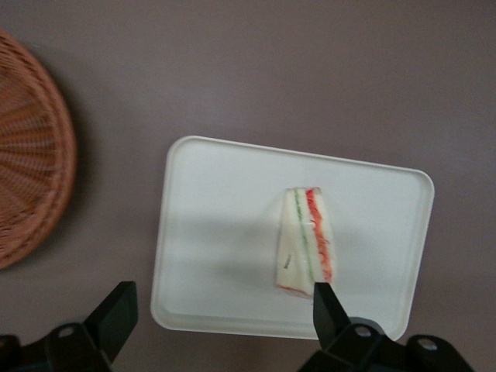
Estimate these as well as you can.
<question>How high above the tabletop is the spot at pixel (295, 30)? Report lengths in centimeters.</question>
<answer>0.0</answer>
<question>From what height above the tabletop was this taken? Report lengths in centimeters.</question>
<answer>40.5</answer>
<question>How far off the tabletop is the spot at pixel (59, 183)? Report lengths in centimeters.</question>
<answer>5.2</answer>
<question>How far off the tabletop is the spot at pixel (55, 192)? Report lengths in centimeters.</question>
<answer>5.2</answer>
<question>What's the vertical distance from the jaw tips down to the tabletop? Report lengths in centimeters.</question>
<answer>24.7</answer>
